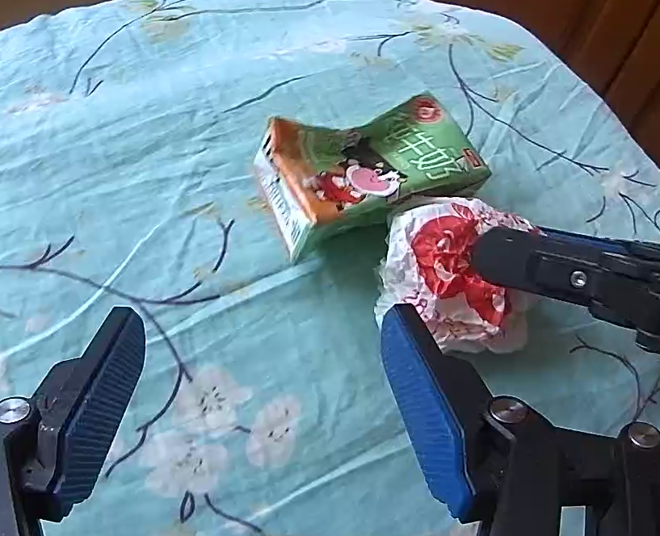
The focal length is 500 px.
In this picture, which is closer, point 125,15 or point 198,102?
point 198,102

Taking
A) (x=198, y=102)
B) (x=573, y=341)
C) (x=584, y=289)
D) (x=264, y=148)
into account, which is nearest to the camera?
(x=584, y=289)

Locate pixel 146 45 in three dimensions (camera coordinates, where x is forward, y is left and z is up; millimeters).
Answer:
(311, 129, 157)

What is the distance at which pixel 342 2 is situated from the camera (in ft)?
1.211

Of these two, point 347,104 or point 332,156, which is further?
point 347,104

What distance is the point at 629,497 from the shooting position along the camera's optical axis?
63 millimetres

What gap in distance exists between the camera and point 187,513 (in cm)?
14.3

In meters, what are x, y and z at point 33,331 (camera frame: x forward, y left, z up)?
(0.158, 0.106, -0.027)

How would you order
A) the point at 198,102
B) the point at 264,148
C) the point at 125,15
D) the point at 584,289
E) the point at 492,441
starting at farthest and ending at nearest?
the point at 125,15 → the point at 198,102 → the point at 264,148 → the point at 584,289 → the point at 492,441

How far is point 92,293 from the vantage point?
0.171 metres

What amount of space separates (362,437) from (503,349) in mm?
58

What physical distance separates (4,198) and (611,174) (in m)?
0.316

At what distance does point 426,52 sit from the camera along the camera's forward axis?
0.909 feet

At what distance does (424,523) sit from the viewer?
6.14 inches

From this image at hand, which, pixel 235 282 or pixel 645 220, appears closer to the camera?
pixel 235 282

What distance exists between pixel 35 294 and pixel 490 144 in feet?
0.745

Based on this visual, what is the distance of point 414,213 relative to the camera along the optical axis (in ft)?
0.528

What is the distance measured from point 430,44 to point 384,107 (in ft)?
0.229

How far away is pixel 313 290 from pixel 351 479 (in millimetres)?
73

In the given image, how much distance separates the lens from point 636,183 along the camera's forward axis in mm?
255

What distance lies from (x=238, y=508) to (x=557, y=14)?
2.362 ft

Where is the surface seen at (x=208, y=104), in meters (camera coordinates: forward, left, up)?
(0.226, 0.058, 0.078)

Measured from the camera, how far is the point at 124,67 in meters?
0.295
